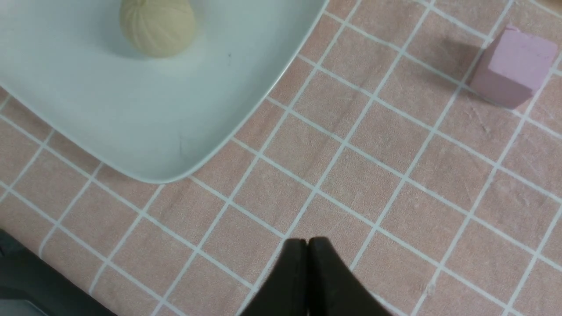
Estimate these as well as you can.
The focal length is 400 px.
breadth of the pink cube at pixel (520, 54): 4.2cm
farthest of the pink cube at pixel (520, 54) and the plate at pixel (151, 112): the plate
